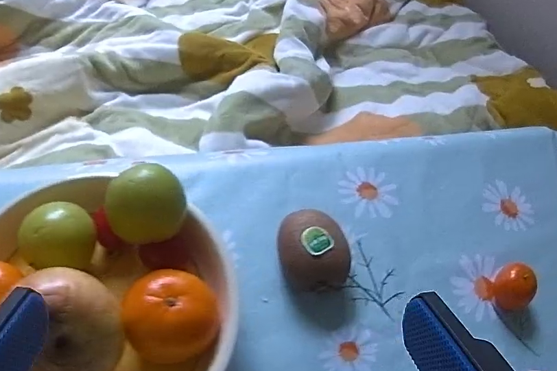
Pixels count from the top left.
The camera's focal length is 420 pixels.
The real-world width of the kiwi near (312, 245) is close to 5.0 cm.
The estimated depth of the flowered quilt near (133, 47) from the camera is 71.7 cm.
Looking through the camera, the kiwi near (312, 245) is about 27.4 cm away.
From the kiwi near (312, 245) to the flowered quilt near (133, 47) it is 56.4 cm.
